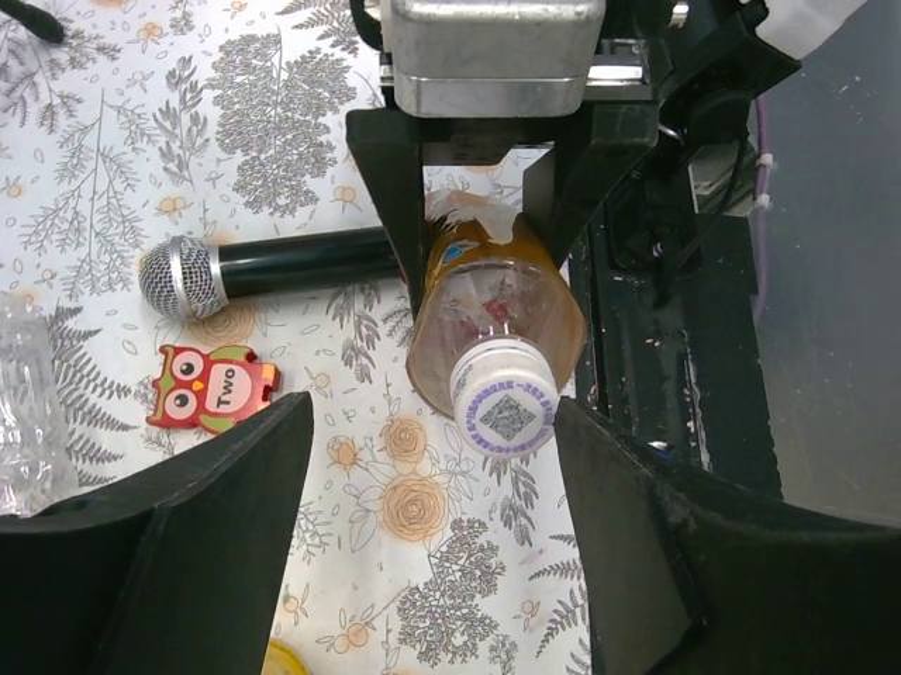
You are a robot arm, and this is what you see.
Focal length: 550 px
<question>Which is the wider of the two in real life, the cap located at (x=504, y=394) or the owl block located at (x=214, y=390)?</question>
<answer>The owl block</answer>
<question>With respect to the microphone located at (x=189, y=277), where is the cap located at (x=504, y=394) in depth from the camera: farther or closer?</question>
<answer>Closer</answer>
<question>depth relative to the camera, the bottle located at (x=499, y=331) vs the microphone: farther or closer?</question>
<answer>Closer</answer>
